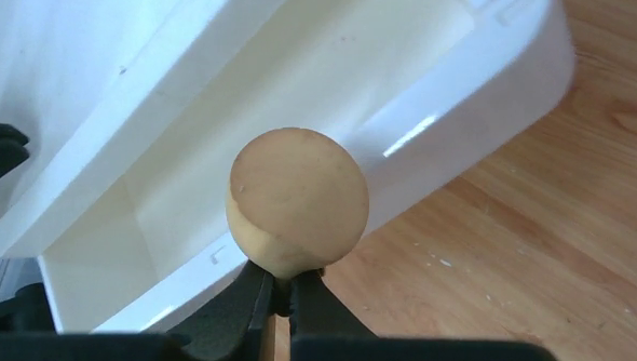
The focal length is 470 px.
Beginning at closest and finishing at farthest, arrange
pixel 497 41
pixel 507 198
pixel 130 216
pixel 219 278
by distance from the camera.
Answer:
pixel 497 41 < pixel 219 278 < pixel 130 216 < pixel 507 198

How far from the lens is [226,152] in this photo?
26.8 centimetres

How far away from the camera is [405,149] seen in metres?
0.142

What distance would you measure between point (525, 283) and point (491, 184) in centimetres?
7.3

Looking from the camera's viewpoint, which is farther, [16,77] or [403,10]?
[16,77]

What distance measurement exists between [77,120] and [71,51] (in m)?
0.033

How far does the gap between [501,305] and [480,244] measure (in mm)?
44

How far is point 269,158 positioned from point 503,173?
0.258m

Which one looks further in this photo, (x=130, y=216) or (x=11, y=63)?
(x=130, y=216)

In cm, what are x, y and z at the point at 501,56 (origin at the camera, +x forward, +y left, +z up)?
(12.2, -4.7, 3.2)

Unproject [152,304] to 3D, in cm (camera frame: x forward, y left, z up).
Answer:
(19.0, 6.9, -5.2)

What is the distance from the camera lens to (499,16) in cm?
12.3

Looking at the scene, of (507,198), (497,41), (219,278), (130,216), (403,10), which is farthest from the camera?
(507,198)

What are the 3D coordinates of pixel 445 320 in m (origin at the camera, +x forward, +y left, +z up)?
(0.350, -0.095, -0.106)

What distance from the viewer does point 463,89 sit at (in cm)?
12.7

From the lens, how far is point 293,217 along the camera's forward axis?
0.375ft

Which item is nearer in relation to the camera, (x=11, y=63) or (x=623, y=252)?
(x=11, y=63)

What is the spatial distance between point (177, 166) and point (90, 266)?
0.248ft

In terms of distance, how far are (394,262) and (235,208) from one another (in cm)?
27.7

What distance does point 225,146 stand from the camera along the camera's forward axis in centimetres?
26.8

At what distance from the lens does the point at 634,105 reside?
11.63 inches

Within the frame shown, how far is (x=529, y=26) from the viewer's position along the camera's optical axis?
4.67 inches

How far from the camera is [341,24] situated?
22.4 centimetres
